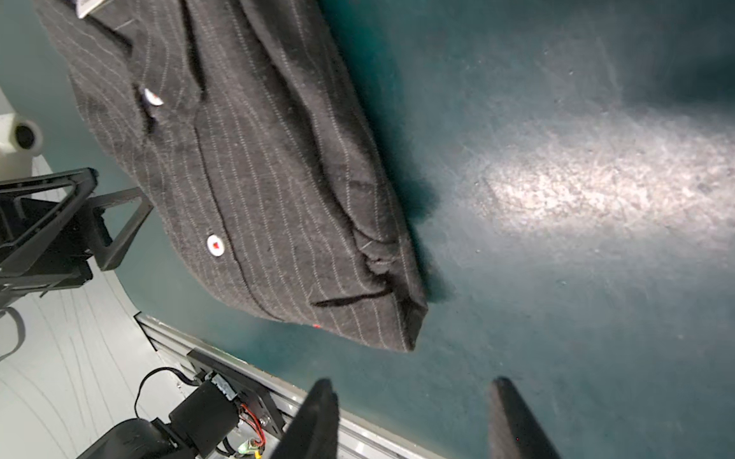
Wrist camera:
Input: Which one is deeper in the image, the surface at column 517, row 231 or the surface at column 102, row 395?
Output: the surface at column 102, row 395
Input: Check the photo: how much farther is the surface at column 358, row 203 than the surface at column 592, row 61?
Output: around 7.2 centimeters
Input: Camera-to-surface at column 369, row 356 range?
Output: around 29.5 centimeters
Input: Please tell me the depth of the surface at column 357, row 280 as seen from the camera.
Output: around 20.6 centimeters
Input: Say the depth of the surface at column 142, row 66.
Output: around 22.0 centimeters
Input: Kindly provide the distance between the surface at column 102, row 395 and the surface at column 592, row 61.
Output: around 89.7 centimeters
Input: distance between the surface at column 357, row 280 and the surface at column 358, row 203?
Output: around 3.8 centimeters
